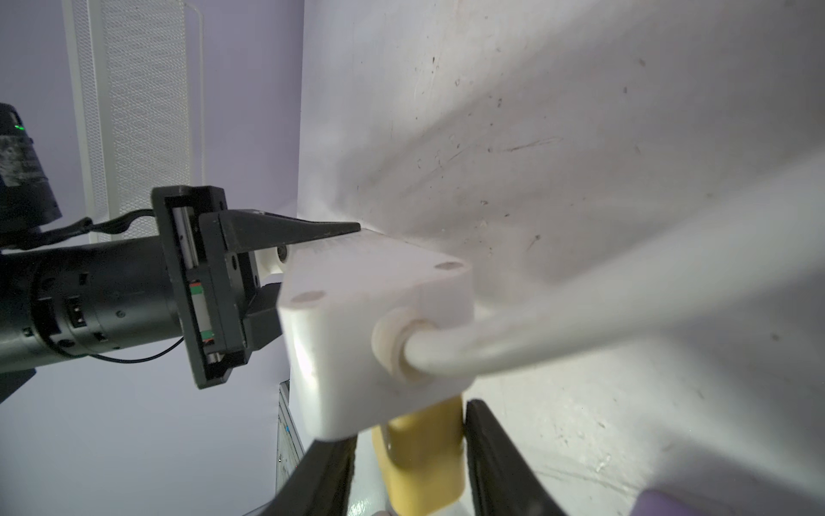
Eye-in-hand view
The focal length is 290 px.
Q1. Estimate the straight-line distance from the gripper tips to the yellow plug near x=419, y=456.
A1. 1.3 centimetres.

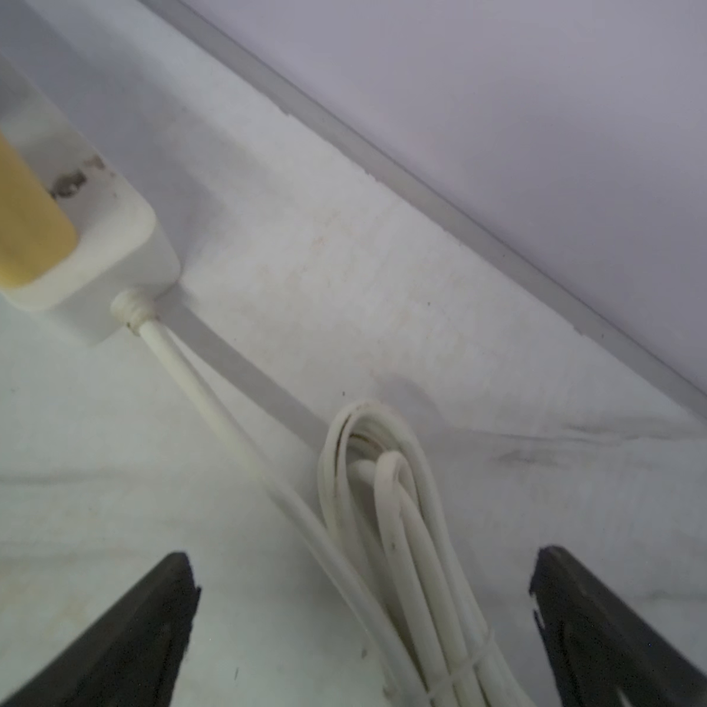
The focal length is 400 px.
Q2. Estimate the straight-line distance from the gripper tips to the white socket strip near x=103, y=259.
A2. 11.1 centimetres.

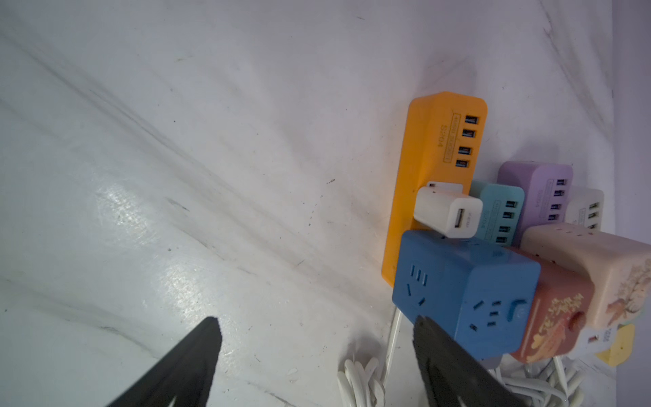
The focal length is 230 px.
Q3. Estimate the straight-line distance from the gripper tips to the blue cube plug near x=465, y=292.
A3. 8.4 centimetres.

